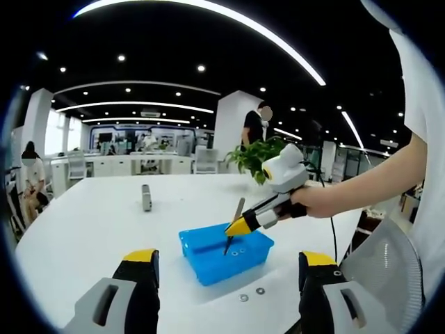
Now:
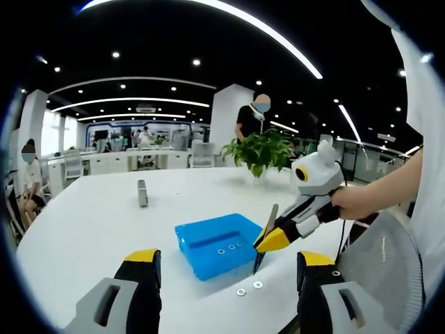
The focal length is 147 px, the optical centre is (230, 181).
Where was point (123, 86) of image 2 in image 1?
[128, 90]
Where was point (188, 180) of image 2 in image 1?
[191, 186]
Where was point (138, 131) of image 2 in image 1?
[142, 135]
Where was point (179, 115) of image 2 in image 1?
[183, 121]
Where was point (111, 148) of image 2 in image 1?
[115, 151]
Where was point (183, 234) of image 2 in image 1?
[187, 240]
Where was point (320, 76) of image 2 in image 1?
[324, 83]
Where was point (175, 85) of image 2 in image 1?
[179, 91]
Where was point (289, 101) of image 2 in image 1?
[293, 108]
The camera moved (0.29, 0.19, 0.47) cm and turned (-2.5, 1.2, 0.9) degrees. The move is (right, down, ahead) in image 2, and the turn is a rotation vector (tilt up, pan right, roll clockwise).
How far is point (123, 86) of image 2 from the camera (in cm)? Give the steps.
Match in image 1: (128, 90)
Lens distortion: too large to triangulate
Depth by eye ≈ 252.8 cm
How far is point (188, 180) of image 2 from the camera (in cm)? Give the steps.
Match in image 1: (191, 186)
Lens distortion: small
With the camera's turn undone = (191, 186) rotated by (2.5, -1.2, -0.9) degrees = (188, 180)
Parallax in x = 188 - 188 = 0 px, too small to triangulate
Depth by eye ≈ 81.8 cm
